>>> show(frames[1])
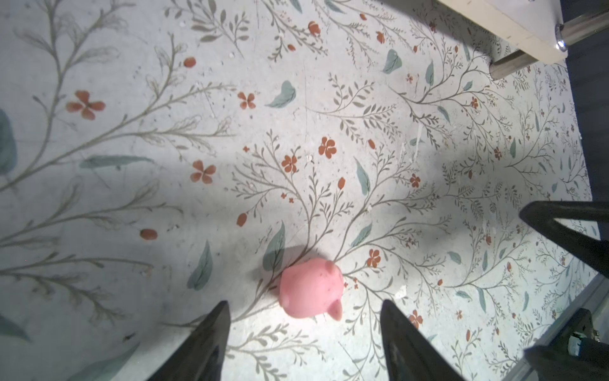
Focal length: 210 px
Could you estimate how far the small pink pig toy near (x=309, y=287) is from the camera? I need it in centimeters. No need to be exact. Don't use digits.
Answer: thirteen centimetres
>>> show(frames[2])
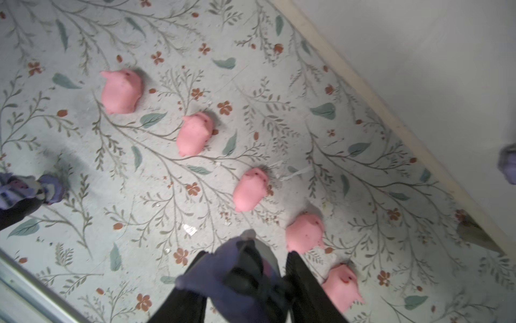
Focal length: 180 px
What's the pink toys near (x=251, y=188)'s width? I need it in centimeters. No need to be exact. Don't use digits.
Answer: three centimetres
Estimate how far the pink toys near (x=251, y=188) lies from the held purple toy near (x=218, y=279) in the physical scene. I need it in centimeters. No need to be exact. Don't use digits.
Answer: twelve centimetres
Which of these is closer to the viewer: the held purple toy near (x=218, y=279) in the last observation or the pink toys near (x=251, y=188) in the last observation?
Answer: the held purple toy
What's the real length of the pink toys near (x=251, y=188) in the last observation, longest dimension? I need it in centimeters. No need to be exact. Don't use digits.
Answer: five centimetres
